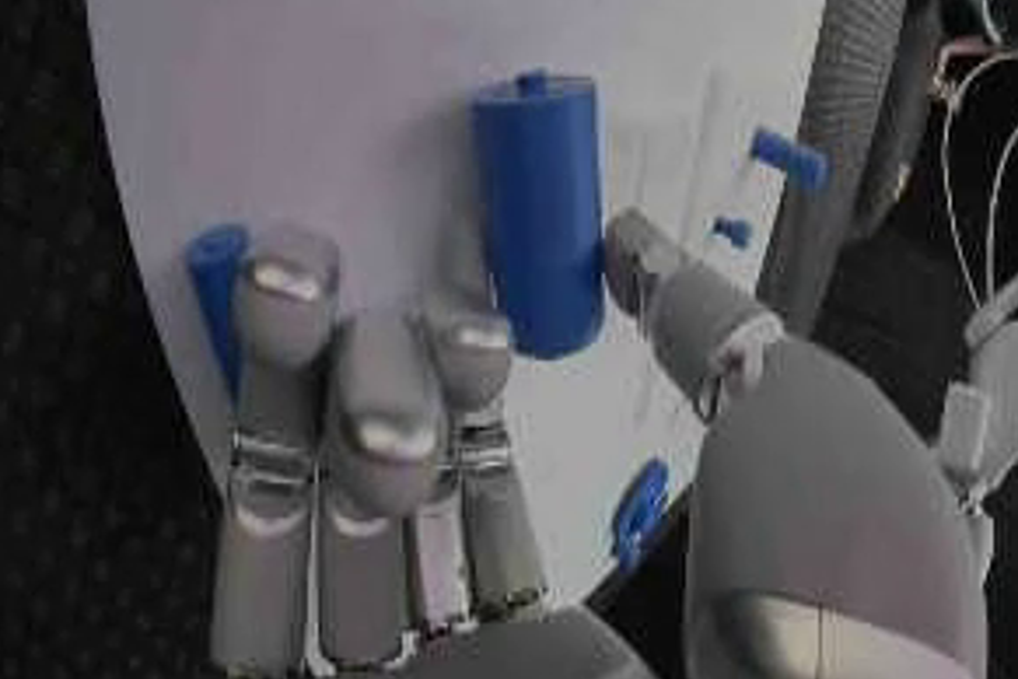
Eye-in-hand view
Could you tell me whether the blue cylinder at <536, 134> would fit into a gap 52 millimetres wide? Yes
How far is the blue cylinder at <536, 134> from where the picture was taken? 11 centimetres
